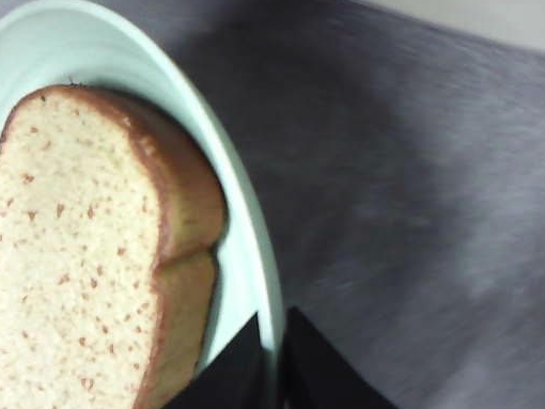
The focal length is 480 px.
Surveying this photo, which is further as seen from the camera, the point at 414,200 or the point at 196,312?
the point at 414,200

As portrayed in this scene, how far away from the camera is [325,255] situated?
0.176m

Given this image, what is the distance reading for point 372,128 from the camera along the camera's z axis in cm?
17.8

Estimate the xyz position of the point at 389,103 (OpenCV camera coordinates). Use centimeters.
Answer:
(4.3, -3.7, 17.7)

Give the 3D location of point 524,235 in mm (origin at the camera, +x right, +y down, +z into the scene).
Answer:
(80, 10, 153)

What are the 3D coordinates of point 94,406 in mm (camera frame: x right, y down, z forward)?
(-50, 57, 137)

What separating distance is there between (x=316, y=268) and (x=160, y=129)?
3.07 inches

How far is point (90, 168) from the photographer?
134 millimetres

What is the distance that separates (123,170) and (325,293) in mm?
85

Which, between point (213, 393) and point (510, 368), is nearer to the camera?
point (213, 393)

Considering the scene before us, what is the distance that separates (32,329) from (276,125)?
0.371 feet

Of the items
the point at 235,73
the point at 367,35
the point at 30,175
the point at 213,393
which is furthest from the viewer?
the point at 235,73

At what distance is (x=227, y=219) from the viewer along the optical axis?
0.462 ft

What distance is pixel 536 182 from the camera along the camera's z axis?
154 millimetres

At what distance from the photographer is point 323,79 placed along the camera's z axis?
7.48 inches

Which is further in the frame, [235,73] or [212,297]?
[235,73]

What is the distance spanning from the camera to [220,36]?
0.713 ft

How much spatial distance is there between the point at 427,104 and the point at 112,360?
133 millimetres

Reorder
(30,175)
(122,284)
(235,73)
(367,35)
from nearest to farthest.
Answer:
(122,284), (30,175), (367,35), (235,73)

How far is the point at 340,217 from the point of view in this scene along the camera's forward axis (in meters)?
0.176

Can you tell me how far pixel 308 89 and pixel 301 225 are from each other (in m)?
0.055

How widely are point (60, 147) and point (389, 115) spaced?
0.365 ft

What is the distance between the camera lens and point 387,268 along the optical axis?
6.57 inches
